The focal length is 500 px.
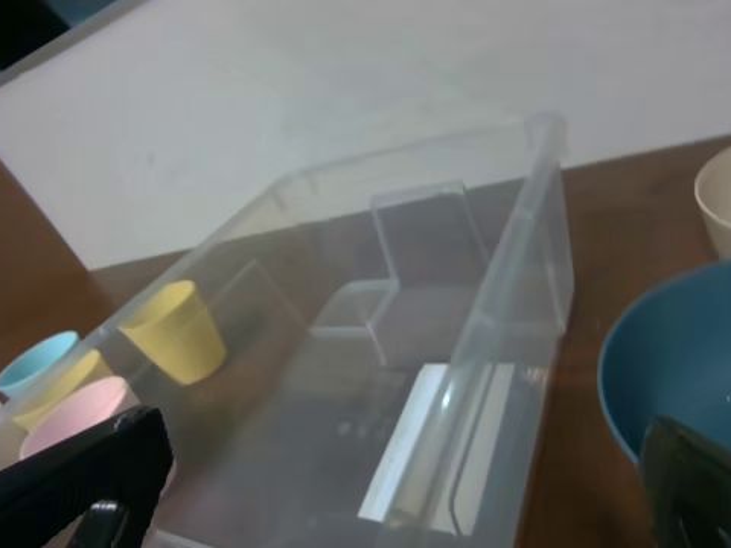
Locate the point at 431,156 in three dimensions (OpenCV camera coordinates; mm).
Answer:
(54, -94, 392)

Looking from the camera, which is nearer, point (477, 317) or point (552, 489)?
point (477, 317)

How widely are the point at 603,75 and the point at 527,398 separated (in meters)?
0.374

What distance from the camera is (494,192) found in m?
0.387

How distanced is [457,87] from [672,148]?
0.237 meters

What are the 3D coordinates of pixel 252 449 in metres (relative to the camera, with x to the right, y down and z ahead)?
(-0.084, 0.132, 0.376)

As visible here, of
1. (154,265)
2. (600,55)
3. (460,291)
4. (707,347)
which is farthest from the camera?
(154,265)

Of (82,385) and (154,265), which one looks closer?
(82,385)

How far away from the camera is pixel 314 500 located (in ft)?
1.022

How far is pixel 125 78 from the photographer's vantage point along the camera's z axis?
717mm

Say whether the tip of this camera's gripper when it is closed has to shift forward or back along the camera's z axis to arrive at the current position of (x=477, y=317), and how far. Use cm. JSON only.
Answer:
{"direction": "forward", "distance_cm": 8.7}

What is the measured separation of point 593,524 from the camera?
230 mm

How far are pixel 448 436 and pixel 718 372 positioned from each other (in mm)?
194

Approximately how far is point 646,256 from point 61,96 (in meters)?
0.841

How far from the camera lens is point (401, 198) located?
424 mm

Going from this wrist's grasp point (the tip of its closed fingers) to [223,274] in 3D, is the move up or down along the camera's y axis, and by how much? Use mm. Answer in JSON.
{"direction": "up", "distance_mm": 34}

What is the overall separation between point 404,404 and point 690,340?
0.599ft

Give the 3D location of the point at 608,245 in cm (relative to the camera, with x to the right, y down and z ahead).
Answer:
(20.6, -2.4, 40.5)

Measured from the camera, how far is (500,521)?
0.234 m

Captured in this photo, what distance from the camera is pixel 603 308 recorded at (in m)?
0.348

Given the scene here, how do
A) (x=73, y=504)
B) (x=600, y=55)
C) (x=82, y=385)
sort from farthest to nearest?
1. (x=600, y=55)
2. (x=82, y=385)
3. (x=73, y=504)

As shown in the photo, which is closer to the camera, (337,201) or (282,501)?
(282,501)

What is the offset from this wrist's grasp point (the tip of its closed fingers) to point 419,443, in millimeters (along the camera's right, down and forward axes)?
(10, 17, 53)

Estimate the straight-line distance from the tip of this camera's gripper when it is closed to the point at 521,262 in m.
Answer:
0.141

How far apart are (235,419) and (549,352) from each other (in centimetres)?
24.8

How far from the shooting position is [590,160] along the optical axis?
0.536 metres

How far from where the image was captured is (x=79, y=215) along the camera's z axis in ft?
3.106
